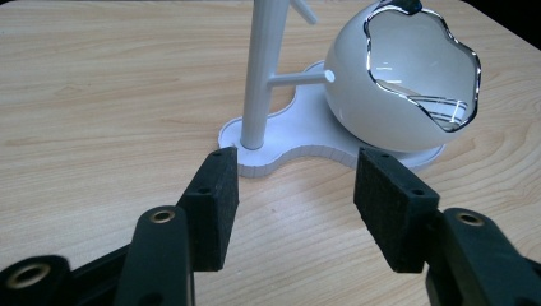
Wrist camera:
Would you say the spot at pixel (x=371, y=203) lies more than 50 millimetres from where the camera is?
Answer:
Yes.
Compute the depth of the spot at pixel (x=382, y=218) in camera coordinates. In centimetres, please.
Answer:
Its depth is about 9.0 centimetres.
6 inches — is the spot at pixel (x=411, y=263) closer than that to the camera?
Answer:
Yes.
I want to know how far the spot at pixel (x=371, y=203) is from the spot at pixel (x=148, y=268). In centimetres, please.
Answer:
About 7.5 centimetres, straight-line.
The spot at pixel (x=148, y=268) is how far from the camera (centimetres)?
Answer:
Depth: 5.4 centimetres.
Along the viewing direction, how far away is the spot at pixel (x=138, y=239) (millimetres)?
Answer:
Depth: 62 millimetres.
